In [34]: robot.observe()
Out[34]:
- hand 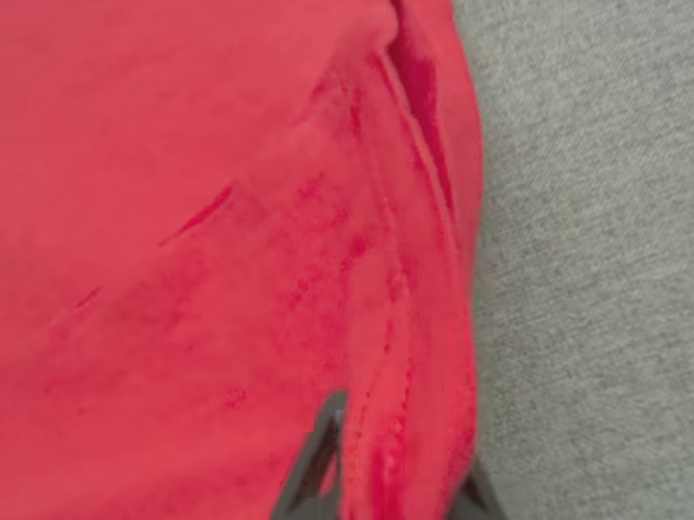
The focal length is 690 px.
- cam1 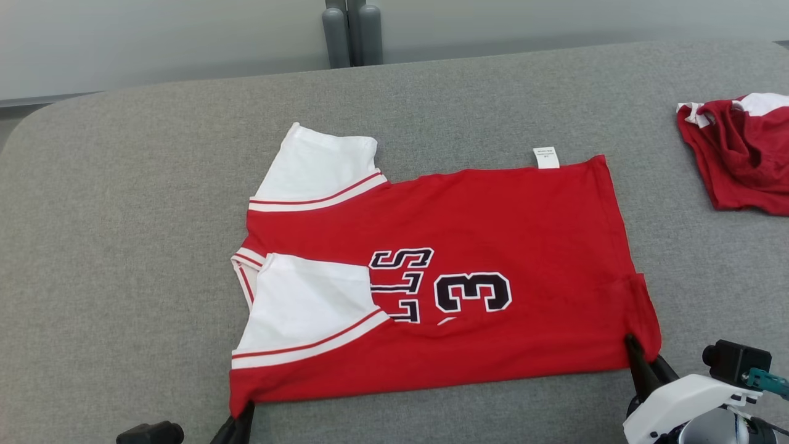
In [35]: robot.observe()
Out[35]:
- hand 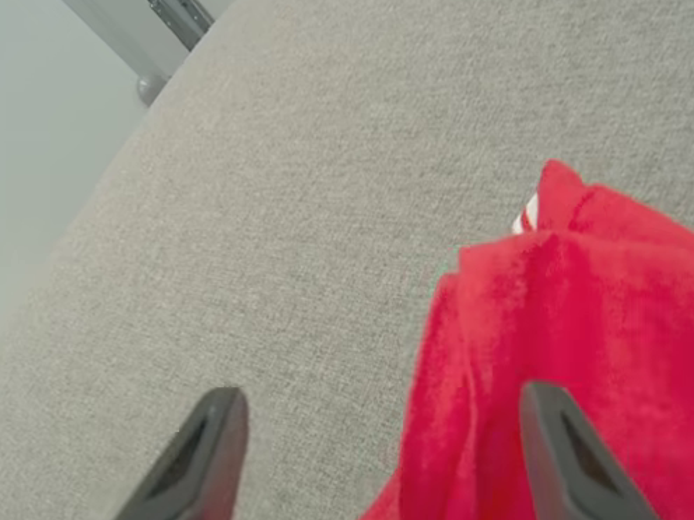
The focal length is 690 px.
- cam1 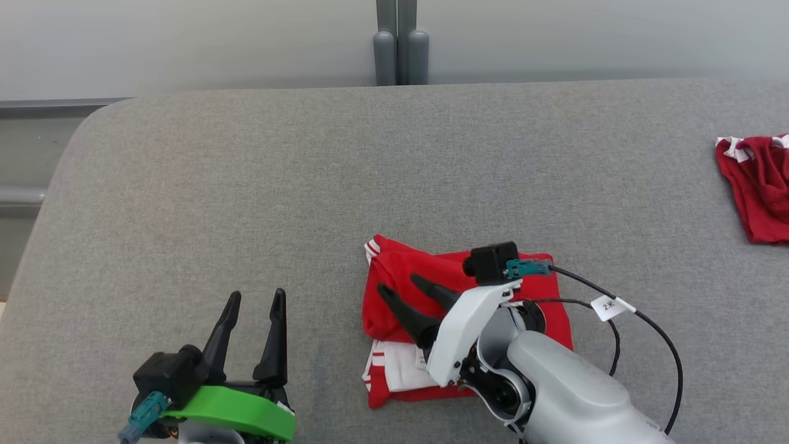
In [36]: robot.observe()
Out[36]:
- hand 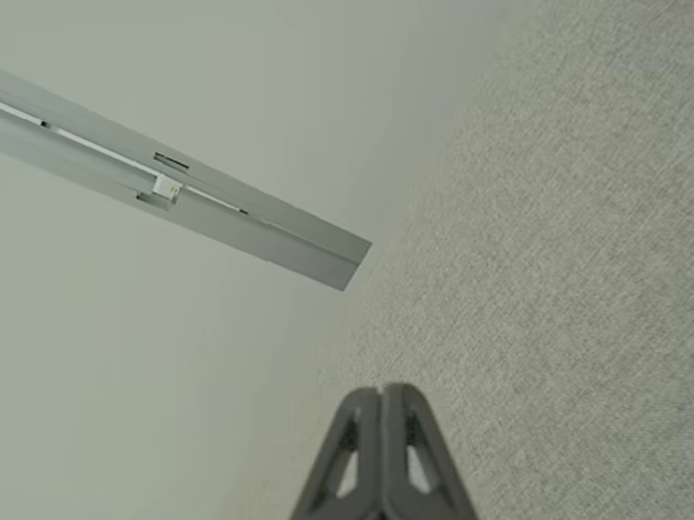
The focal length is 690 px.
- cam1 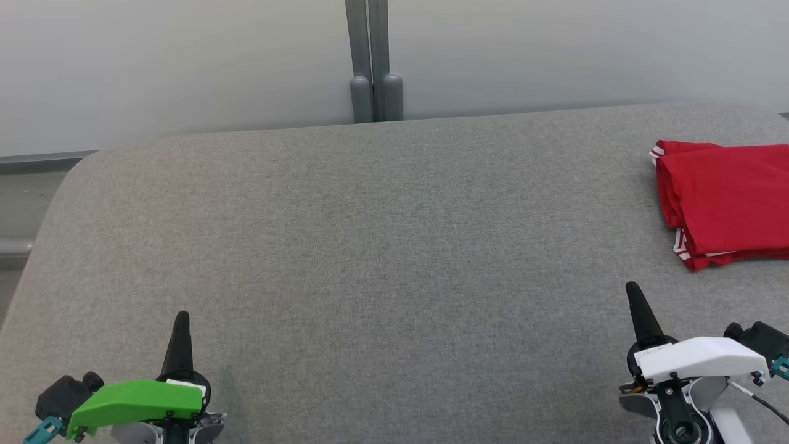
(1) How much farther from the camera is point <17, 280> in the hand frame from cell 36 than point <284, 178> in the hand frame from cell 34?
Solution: 0.641 metres
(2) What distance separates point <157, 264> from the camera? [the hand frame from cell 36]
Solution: 0.790 metres
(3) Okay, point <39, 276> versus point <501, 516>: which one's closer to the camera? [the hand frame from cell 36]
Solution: point <501, 516>
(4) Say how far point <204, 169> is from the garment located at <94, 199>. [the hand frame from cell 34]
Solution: 0.031 metres
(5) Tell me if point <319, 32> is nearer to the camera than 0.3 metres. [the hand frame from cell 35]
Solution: no
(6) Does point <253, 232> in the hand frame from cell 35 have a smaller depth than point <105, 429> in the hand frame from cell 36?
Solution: yes
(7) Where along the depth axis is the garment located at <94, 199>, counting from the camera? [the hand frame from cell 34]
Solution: 0.173 metres
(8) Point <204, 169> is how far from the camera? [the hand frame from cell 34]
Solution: 0.165 metres
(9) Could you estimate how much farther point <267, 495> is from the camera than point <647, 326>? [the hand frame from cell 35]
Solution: 0.093 metres
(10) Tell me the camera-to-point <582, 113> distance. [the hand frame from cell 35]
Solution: 0.224 metres
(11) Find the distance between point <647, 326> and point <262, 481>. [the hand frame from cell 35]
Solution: 0.141 metres
